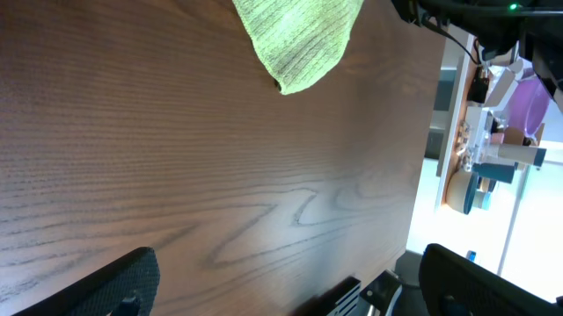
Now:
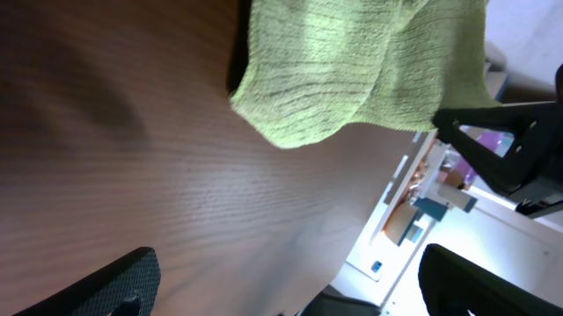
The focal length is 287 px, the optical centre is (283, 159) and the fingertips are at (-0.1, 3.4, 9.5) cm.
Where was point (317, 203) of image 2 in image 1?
[346, 162]
